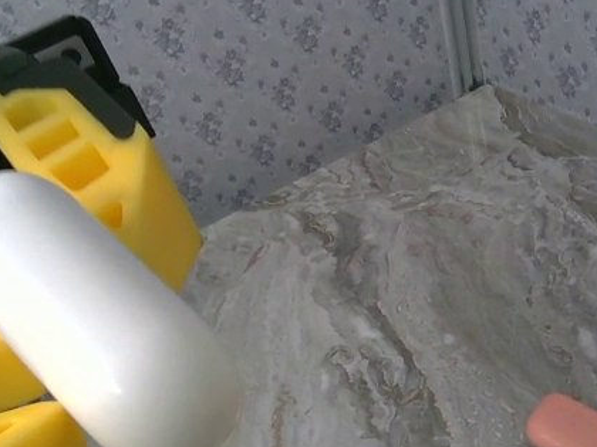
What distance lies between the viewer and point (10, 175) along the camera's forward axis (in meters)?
0.09

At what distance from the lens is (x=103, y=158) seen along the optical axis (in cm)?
12.0

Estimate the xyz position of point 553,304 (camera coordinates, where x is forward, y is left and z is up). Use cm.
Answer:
(47.9, -22.7, -7.2)

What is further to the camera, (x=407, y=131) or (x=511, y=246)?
(x=407, y=131)

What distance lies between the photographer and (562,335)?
17.79 inches

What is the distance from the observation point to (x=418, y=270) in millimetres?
565

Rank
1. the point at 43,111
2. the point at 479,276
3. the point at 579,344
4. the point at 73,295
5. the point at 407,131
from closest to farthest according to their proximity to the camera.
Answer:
the point at 73,295 → the point at 43,111 → the point at 579,344 → the point at 479,276 → the point at 407,131

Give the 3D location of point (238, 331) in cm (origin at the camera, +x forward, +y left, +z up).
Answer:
(57.9, 6.1, -11.1)

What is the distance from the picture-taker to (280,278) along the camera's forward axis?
62.3 centimetres

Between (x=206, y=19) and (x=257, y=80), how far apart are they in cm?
10.5

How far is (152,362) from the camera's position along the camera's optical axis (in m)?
0.08

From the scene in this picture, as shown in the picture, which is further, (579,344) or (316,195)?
(316,195)

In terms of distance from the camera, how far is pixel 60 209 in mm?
88

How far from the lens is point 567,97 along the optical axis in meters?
0.72

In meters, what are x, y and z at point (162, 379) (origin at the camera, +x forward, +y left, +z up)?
(0.077, 0.018, -0.021)

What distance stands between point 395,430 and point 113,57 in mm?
529

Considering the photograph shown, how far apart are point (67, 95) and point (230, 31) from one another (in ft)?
2.05

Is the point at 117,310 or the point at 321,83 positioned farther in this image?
the point at 321,83

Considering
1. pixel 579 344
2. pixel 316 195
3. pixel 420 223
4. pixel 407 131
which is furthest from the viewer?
pixel 407 131

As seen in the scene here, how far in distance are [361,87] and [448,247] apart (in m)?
0.35

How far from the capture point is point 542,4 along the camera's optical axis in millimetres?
681

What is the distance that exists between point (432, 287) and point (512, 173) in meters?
0.20

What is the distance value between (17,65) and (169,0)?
584mm
